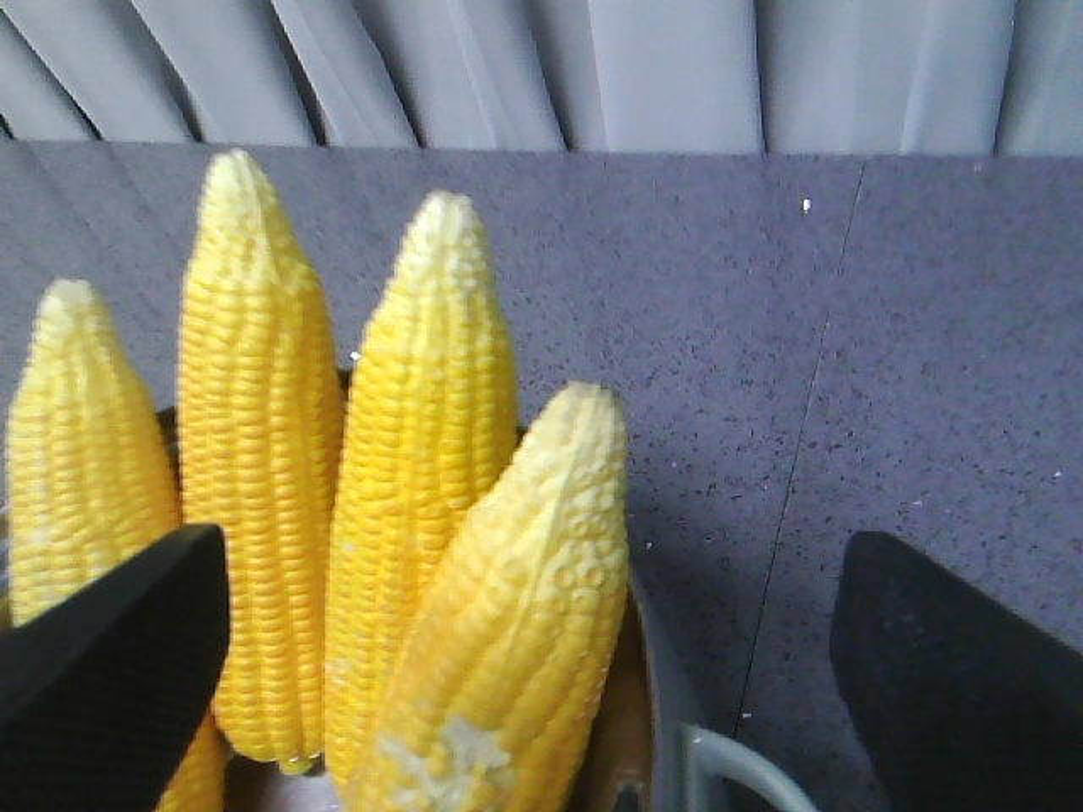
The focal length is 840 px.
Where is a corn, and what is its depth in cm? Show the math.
Position in the image: (494, 689)
Edge pixels: (434, 582), (611, 652)
Span in the image = √((611 − 434)² + (652 − 582)²) = 190 px
Actual span ≈ 4.2 cm
Depth = focal length × actual span ÷ span in the image = 840 × 4.2 ÷ 190 = 18.6 cm
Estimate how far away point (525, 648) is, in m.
0.172
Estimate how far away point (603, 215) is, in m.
0.520
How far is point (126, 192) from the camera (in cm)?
69.1
